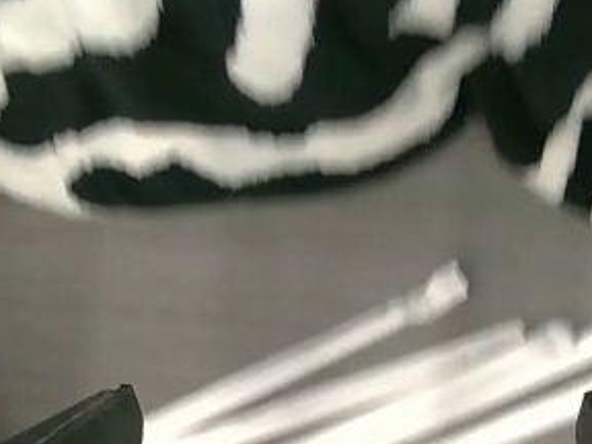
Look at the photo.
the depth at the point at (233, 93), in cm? Approximately 30.7 centimetres
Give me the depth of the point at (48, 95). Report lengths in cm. Approximately 35.7 centimetres
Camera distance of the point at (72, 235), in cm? Approximately 40.6 centimetres
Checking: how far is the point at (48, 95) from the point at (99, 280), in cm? Approximately 9.0 centimetres
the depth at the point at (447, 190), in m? Approximately 0.342 metres
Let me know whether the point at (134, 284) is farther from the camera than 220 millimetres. Yes
